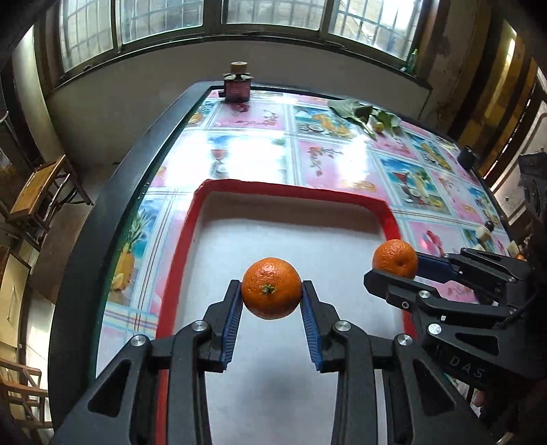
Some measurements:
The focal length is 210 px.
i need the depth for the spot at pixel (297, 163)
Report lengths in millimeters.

about 279 mm

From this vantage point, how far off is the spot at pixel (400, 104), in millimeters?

about 1015 mm

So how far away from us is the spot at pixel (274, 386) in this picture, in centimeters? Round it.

about 13 cm

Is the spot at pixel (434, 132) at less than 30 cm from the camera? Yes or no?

no

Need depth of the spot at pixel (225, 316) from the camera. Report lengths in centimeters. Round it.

about 8 cm

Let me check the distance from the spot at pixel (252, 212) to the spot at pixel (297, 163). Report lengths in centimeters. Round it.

about 11 cm

